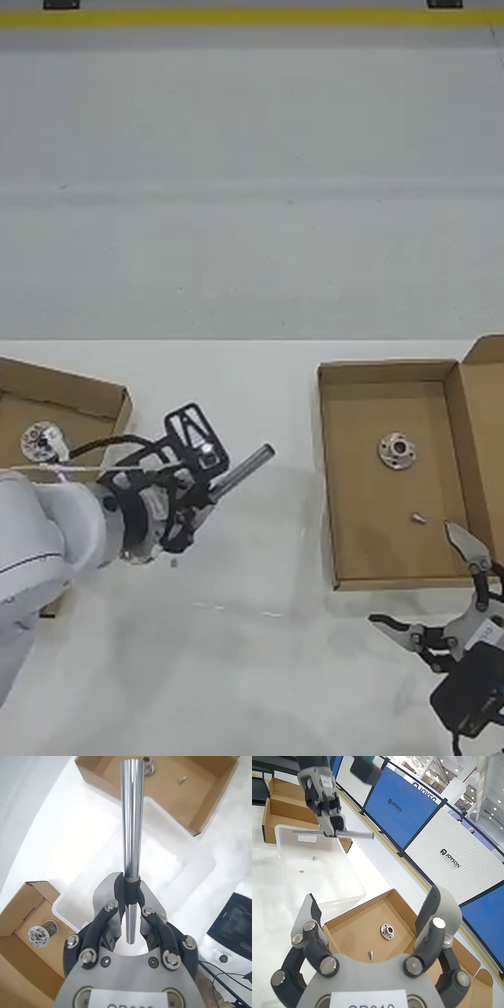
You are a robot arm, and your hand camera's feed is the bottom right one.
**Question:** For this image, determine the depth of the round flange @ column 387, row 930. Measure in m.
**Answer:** Close to 0.373 metres.

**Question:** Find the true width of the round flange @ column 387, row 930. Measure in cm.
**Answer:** I'd say 4.5 centimetres.

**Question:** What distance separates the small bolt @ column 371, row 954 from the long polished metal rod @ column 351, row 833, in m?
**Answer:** 0.319 metres or so.

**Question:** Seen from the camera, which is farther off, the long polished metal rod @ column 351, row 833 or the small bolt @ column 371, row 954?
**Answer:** I think the small bolt.

